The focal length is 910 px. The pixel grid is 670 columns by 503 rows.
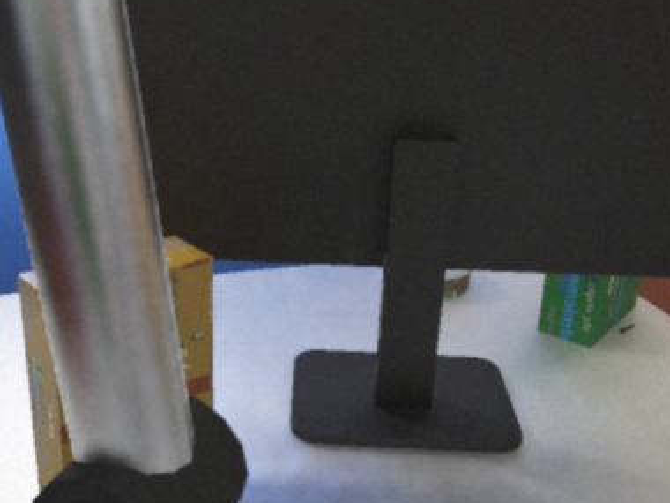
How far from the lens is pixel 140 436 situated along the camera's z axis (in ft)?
1.675

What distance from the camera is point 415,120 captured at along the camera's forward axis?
0.817 m

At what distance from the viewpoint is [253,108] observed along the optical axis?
2.657 ft

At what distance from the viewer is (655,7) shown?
0.784m

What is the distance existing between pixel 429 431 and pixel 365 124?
29.3 centimetres

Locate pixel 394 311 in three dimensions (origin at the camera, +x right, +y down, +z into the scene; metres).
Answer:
(0.055, 0.056, 0.859)

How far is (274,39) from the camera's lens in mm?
787

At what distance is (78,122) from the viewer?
449 mm

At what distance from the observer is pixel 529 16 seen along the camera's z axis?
78.5 centimetres

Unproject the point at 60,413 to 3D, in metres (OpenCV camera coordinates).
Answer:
(-0.208, 0.124, 0.676)

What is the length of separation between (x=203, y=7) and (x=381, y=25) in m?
0.153

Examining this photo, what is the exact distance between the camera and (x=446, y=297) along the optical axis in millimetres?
1156

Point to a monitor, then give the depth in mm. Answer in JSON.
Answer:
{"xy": [448, 90], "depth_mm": 807}

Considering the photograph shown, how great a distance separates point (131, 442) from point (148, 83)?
39.1 centimetres
